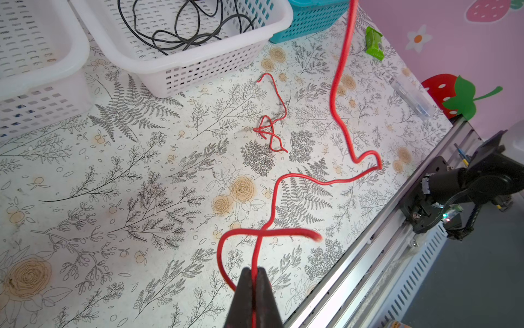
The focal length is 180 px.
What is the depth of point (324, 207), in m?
0.319
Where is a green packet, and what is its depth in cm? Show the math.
Location: (374, 37)
Edges: (374, 29), (374, 57)
Span in pixels = 57 − 29 = 28 px
Actual span ≈ 7.6 cm
Depth = focal length × actual span ÷ span in pixels = 180 × 7.6 ÷ 28 = 48.9 cm
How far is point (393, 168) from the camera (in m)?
0.389
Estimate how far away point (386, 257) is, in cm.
32.7
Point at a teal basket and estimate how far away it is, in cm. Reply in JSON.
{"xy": [315, 14], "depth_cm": 35.2}
